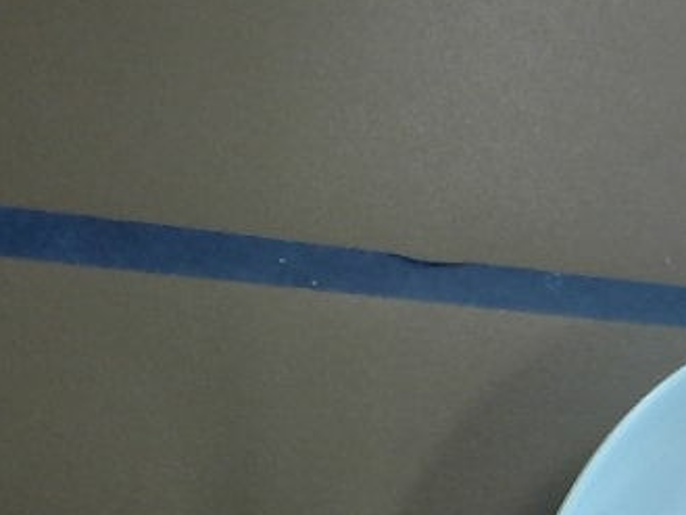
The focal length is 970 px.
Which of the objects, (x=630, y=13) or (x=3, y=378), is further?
(x=630, y=13)

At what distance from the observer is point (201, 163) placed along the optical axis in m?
0.194

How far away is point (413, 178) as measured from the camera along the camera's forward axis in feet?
0.674

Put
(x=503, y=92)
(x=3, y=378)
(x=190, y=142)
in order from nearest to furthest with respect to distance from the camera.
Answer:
(x=3, y=378) < (x=190, y=142) < (x=503, y=92)

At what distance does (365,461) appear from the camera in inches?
7.19

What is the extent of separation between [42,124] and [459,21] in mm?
93

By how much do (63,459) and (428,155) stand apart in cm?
9.5

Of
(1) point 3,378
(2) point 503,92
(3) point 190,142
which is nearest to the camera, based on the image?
(1) point 3,378

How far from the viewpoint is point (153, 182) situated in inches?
7.50

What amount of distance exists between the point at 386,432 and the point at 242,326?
34mm

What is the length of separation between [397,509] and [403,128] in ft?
0.263

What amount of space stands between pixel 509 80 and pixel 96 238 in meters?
0.098

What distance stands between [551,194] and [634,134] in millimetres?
29

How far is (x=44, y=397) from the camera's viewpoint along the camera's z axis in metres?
0.172

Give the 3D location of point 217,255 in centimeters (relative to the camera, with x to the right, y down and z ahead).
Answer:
(-2.4, 0.0, 18.8)

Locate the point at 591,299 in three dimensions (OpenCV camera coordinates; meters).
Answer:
(0.054, 0.009, 0.206)

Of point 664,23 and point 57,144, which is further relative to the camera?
point 664,23

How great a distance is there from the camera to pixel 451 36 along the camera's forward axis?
0.219 metres

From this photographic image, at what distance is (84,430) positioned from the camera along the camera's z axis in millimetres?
172

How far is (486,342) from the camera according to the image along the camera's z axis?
19.7 cm

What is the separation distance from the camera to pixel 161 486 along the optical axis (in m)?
0.172

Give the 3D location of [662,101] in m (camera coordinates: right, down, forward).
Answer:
(0.076, -0.038, 0.228)
